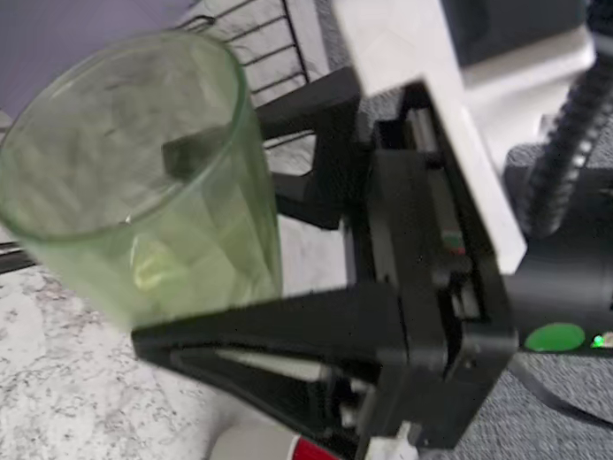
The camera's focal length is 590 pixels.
From the lens, the spot at pixel (343, 126) is about 22.3 centimeters away.
Judging by eye, the spot at pixel (200, 47) is 17.8 centimeters from the camera.
Measured in 3D, the distance from the spot at pixel (541, 213) to the spot at pixel (566, 224) is 2.0 centimeters.
Along the depth axis, the spot at pixel (52, 433) lies beyond the spot at pixel (527, 311) by 16.9 centimeters.
Between the spot at pixel (527, 311) and the spot at pixel (165, 114), the distance is 11.9 centimeters.
From the viewpoint of this photo, the spot at pixel (165, 114) is 18.3 centimeters away.
The spot at pixel (541, 213) appears at a camera distance of 17.6 centimeters.
